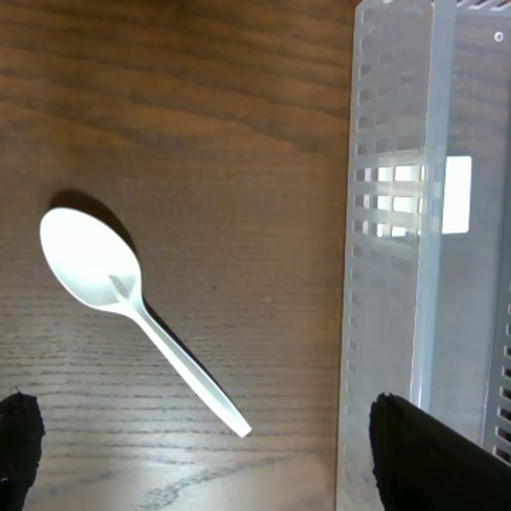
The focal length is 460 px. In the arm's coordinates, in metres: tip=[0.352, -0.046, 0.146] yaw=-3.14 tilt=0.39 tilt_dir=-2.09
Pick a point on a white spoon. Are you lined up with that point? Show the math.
White spoon: at (115, 290)
Spot straight below the gripper: (140, 285)
Error right in the image ≈ -0.013 m
Error up in the image ≈ -0.002 m
Image right, in the arm's axes = (cos(yaw), sin(yaw)) = (cos(-3.14), sin(-3.14)) = (-1.000, -0.002)
Image up, in the arm's axes = (-sin(yaw), cos(yaw)) = (0.002, -1.000)
Move = error right × image right + error up × image up = -0.013 × (-1.000, -0.002) + (-0.002) × (0.002, -1.000) = (0.013, 0.002) m
New position = tip + move = (0.352, -0.046) + (0.013, 0.002) = (0.365, -0.044) m
Distance to move = √(0.013² + 0.002²) = 0.013 m
Lined up (within 0.02 m)? 0.013 < 0.02, so yes
